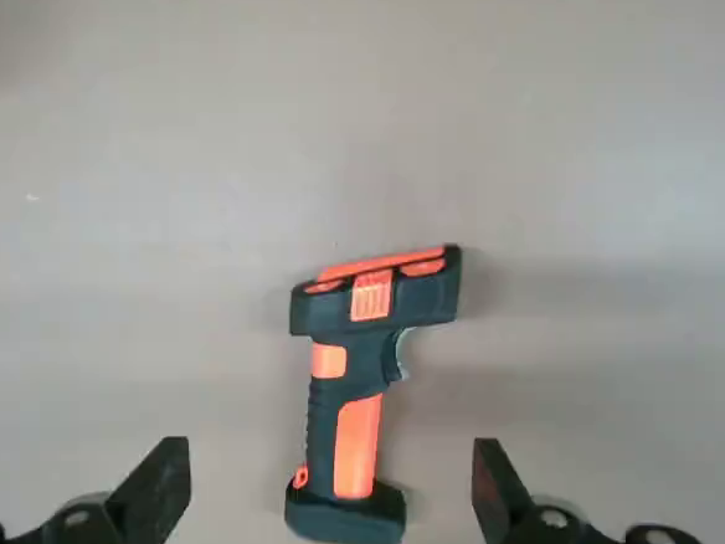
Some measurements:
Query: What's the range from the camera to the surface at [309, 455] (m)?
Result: Approx. 0.30 metres.
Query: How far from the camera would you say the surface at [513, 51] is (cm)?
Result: Approx. 32 centimetres.
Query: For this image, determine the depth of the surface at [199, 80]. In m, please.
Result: Approx. 0.33 metres.
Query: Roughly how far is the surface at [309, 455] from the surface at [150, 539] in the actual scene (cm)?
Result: Approx. 19 centimetres.
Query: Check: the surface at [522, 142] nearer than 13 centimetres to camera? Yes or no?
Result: No.
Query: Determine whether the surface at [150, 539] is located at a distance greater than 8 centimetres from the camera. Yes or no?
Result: Yes.
